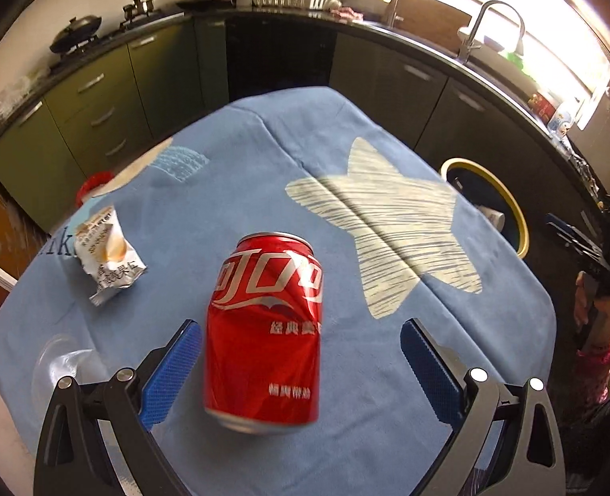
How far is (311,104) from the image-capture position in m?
0.299

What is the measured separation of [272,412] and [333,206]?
190 mm

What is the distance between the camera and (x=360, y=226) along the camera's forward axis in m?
0.231

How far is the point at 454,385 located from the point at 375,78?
90.2 cm

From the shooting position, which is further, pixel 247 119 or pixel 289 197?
pixel 247 119

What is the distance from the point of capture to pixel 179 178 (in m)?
0.216

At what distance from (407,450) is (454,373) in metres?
0.144

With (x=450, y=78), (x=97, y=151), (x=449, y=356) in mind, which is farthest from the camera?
(x=97, y=151)

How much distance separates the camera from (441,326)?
7.55 inches

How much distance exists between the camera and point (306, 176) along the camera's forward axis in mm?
253

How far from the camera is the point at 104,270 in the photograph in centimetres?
14.8

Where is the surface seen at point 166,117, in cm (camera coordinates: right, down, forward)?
(-82.0, -78.9, 114.6)

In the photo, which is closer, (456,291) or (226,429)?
(226,429)

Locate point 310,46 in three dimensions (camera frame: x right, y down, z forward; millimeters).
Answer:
(27, -763, 699)

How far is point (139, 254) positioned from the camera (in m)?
0.182

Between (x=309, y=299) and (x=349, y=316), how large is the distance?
0.071 metres

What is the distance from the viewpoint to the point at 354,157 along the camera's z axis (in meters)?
0.279

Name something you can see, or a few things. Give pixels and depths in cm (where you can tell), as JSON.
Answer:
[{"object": "clear plastic cup", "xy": [61, 367]}, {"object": "crumpled snack wrapper", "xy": [106, 255], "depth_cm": 15.2}, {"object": "blue tablecloth", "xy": [380, 451], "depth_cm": 13.6}, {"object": "bin", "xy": [516, 216]}, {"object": "dented red cola can", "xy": [264, 336], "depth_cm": 11.7}]
